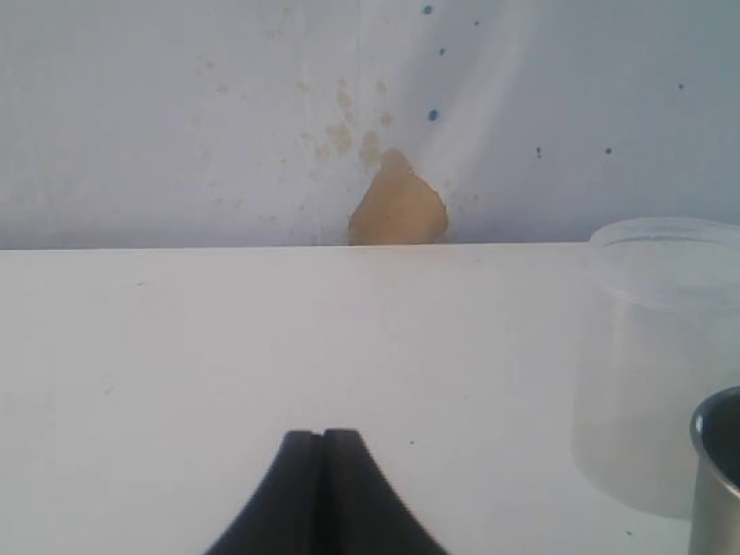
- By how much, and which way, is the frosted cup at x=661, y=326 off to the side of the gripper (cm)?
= right 16.7
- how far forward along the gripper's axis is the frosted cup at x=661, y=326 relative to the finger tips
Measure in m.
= 0.192
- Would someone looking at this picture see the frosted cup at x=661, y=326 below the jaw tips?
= no
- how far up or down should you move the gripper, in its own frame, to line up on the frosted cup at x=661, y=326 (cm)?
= down 5.6
